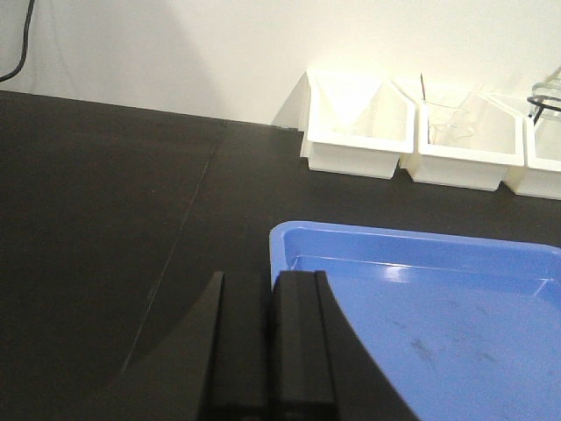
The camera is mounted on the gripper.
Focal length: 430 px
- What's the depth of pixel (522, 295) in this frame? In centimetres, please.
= 43.9
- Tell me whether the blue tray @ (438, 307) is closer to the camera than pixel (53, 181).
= Yes.
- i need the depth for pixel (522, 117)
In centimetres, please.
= 65.0
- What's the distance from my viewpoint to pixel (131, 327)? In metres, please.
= 0.343
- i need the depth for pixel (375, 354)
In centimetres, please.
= 34.9
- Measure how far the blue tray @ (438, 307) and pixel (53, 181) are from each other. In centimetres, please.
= 45.7
